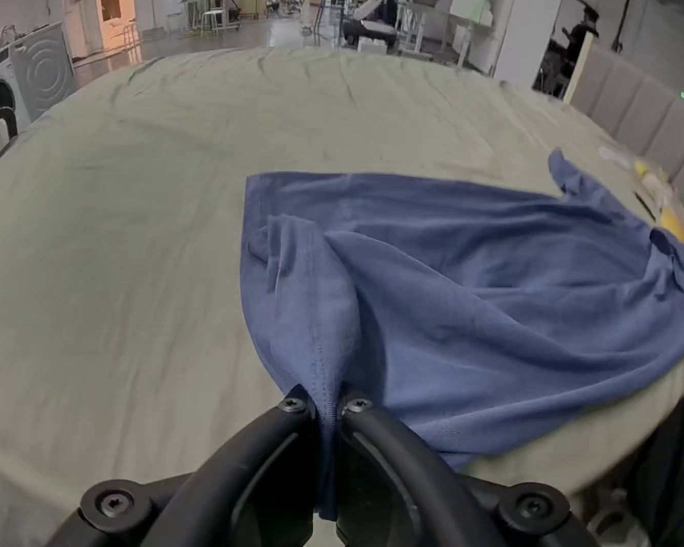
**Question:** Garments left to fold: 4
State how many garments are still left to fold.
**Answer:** 4 garments

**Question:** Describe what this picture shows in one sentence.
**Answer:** A black two-fingered gripper pinches the edge of a crumpled blue garment lying on a pale green covered surface, with a cluttered room in the background.

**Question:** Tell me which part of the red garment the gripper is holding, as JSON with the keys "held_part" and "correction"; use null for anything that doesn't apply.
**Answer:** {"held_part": null, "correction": "The garment in the gripper is blue, not red."}

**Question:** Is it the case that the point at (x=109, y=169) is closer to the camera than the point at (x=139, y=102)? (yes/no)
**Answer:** Yes

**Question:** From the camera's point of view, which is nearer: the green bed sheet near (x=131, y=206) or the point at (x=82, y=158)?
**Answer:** Of the green bed sheet near (x=131, y=206) and the point at (x=82, y=158), the shallower in depth is the green bed sheet near (x=131, y=206).

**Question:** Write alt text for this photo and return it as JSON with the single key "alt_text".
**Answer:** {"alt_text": "Wrist-camera view of black gripper fingers grasping a blue piece of fabric on a light green sheet."}

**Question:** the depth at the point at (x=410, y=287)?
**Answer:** The estimated depth of the point at (x=410, y=287) from the camera is 18 cm.

